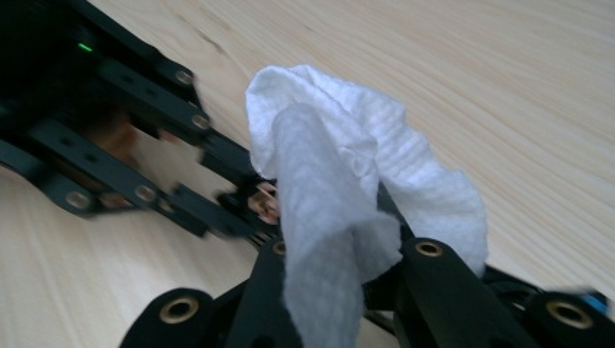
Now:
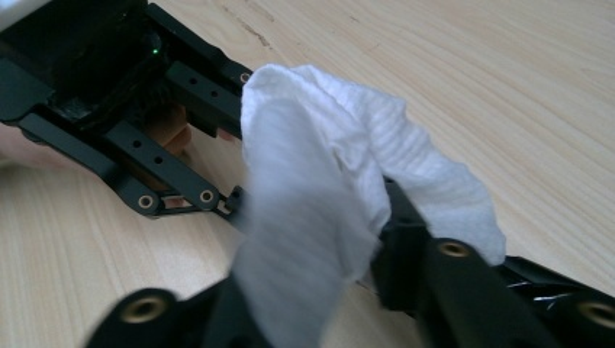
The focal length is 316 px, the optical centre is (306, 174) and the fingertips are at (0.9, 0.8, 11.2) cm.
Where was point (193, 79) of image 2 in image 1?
[128, 77]
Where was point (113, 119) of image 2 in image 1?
[38, 117]
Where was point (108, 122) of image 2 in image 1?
[31, 119]
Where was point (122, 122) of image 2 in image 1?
[48, 119]
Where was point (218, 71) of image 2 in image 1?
[153, 69]
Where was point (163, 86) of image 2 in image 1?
[95, 84]
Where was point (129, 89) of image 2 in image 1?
[53, 84]
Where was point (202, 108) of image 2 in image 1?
[140, 107]
